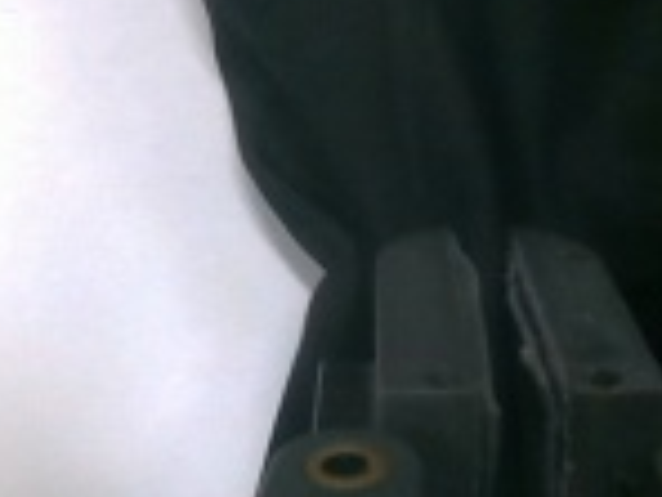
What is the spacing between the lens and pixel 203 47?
0.161 meters

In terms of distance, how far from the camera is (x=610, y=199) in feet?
0.455

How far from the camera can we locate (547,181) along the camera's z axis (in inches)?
5.42

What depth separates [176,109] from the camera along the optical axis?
6.07 inches

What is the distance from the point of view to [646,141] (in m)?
0.143

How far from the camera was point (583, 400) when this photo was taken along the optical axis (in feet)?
0.242

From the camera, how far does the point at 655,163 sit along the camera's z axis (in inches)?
5.58

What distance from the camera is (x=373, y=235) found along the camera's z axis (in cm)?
13.0

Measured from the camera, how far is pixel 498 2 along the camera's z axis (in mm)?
146
